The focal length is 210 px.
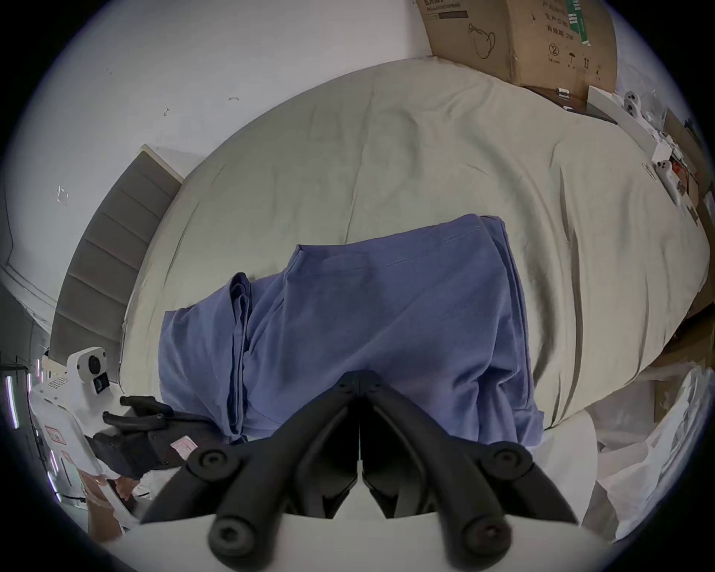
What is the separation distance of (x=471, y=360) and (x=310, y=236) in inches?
7.86

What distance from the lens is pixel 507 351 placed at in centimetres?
10.8

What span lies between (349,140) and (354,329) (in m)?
0.310

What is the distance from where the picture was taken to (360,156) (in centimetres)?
26.5

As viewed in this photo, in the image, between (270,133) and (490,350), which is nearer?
(490,350)

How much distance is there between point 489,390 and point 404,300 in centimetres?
8.4

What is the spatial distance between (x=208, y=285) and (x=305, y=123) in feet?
1.421

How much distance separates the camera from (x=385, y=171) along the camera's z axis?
0.769 ft

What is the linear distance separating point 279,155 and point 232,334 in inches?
14.39

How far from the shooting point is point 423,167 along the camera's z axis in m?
0.217

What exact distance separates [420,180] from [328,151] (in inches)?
7.23

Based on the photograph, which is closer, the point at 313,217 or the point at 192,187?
the point at 313,217

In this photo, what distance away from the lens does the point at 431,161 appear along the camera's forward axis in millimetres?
216

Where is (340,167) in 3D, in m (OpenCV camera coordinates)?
(-0.023, -0.169, 0.269)

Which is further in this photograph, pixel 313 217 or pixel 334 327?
pixel 313 217

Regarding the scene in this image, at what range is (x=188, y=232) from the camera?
406mm

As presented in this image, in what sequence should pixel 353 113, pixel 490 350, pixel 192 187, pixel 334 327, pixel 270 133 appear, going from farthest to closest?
pixel 192 187 → pixel 270 133 → pixel 353 113 → pixel 334 327 → pixel 490 350

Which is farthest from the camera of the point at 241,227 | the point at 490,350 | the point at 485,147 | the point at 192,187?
the point at 192,187

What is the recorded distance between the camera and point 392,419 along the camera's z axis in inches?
2.56

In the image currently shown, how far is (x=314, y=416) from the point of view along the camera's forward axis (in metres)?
0.066

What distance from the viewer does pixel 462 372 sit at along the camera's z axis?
109 mm

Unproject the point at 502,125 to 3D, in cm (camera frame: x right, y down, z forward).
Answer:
(22.0, -24.4, 20.7)

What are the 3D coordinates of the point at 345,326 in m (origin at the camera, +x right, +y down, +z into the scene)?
(-0.009, 0.029, 0.150)
